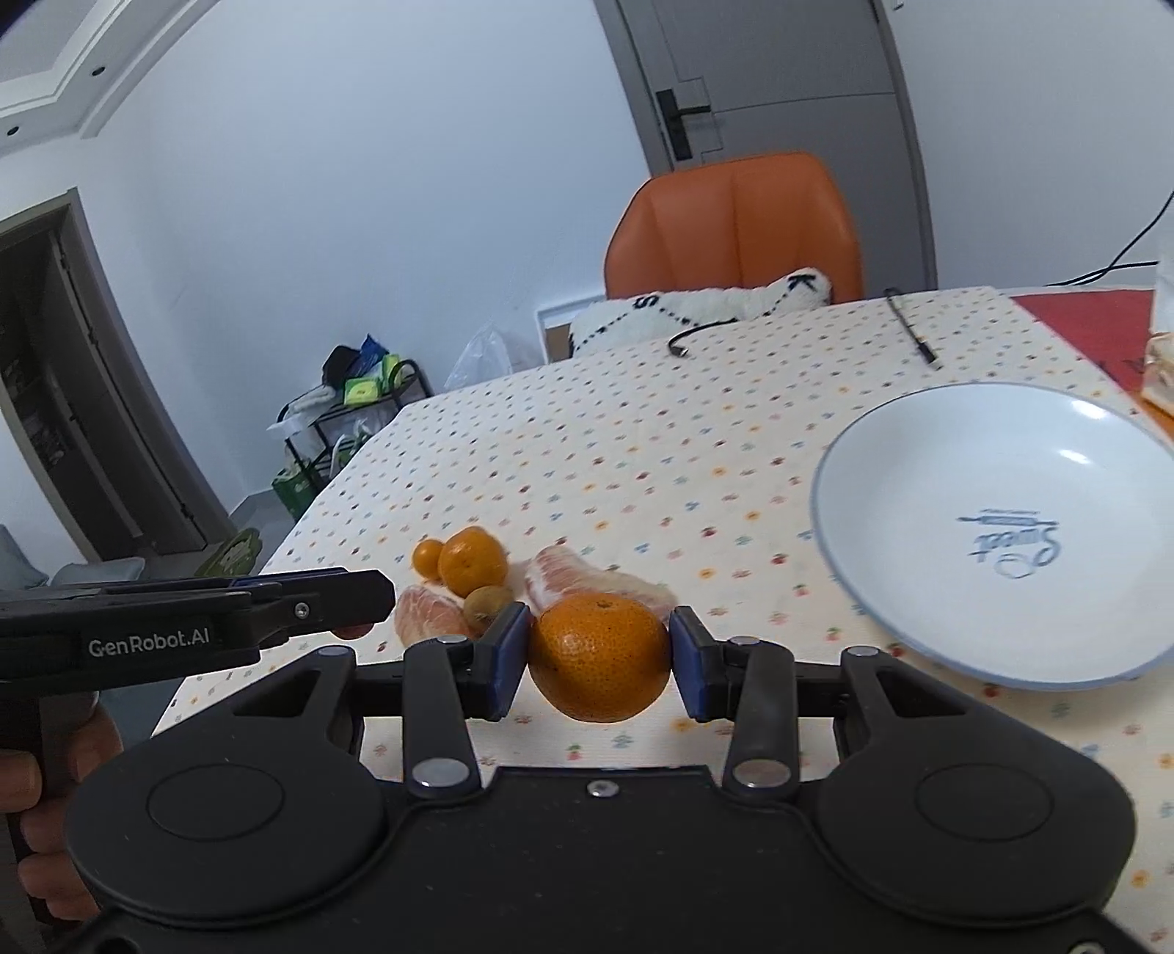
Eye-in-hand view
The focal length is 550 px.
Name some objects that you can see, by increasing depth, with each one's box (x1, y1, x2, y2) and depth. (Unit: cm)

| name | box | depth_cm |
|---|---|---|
| white plate | [812, 383, 1174, 689] | 21.5 |
| small brown fruit | [463, 586, 514, 637] | 26.9 |
| peeled citrus segment | [525, 545, 678, 622] | 28.0 |
| peeled citrus segment | [394, 585, 473, 648] | 28.2 |
| orange leather chair | [605, 153, 863, 303] | 87.0 |
| black and white cushion | [571, 269, 831, 357] | 94.1 |
| gray door | [608, 0, 935, 295] | 130.1 |
| clear plastic bag | [443, 325, 544, 392] | 167.3 |
| black metal cart | [277, 360, 434, 492] | 198.1 |

